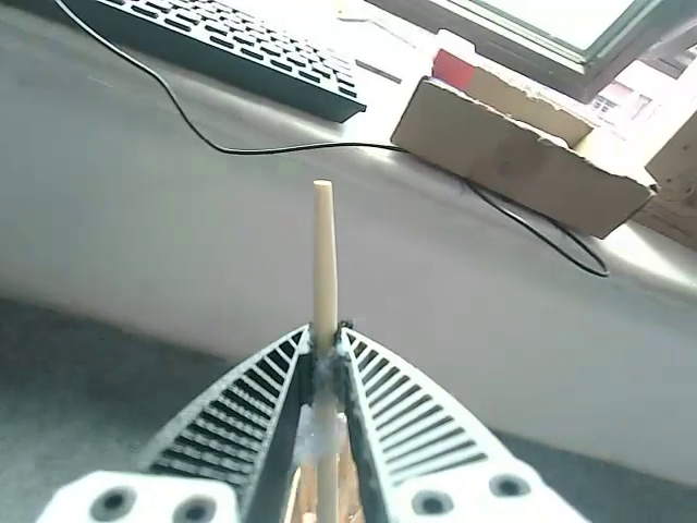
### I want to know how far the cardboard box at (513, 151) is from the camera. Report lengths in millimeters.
336 mm

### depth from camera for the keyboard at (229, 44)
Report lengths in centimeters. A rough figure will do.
32 cm

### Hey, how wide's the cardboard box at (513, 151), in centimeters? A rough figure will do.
5 cm

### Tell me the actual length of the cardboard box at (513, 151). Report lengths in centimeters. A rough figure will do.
18 cm

